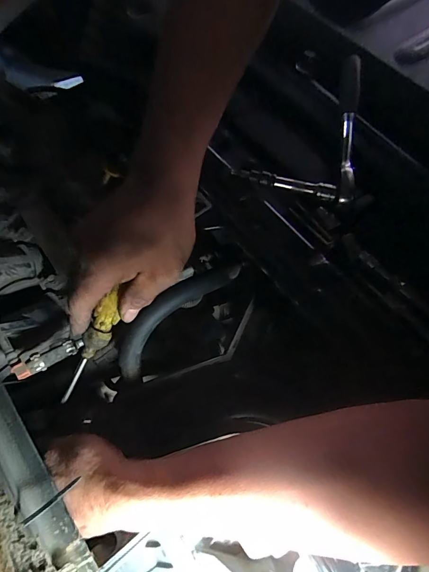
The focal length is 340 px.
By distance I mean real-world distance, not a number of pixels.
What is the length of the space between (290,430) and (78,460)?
168mm

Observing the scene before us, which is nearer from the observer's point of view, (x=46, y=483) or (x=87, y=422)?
(x=46, y=483)

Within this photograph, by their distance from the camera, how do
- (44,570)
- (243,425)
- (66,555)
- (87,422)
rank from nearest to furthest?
(44,570) < (66,555) < (243,425) < (87,422)

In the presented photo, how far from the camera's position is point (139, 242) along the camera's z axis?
248 millimetres

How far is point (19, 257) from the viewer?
1.311 ft

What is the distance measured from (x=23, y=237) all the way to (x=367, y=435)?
0.413 metres

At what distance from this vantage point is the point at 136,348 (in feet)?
1.105

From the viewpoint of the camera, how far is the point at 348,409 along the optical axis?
261 millimetres

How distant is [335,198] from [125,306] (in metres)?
0.233

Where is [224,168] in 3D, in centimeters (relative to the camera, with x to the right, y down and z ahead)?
(1.1, -12.3, 35.9)

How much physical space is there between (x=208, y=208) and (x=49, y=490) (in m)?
0.275

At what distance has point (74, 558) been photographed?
0.234 metres

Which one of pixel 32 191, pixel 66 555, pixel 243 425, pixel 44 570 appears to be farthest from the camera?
pixel 32 191

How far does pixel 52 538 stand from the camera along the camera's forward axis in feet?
0.771

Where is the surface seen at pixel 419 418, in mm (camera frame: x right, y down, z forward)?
(136, 88, 228)

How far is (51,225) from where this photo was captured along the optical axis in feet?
1.368

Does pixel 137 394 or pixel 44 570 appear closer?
pixel 44 570

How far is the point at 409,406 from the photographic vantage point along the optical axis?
9.58 inches

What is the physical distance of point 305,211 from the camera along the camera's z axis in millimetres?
367

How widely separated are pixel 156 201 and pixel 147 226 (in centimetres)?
2.3

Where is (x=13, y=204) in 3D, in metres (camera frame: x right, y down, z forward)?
(-0.246, -0.100, 0.421)

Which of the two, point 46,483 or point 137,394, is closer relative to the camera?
point 46,483

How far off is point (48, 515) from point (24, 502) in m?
0.020
